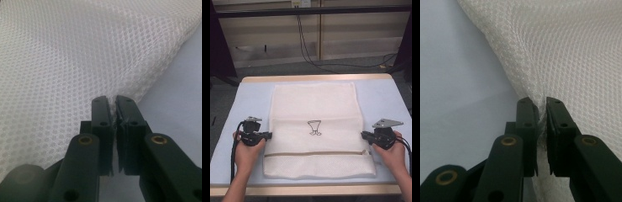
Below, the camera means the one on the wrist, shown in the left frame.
[request] What's the camera's distance to the bag at column 44, row 71? Tell me briefly.
[reply] Approximately 15.9 cm.
[request] What's the camera's distance to the surface at column 99, row 35? Tell me briefly.
[reply] Approximately 16.7 cm.
[request] What's the camera's distance to the surface at column 49, row 87? Tell me briefly.
[reply] Approximately 14.3 cm.
[request] What's the camera's distance to the surface at column 30, row 133? Tell me briefly.
[reply] Approximately 10.4 cm.
[request] What's the camera's distance to the surface at column 51, row 102? Tell me briefly.
[reply] Approximately 12.9 cm.
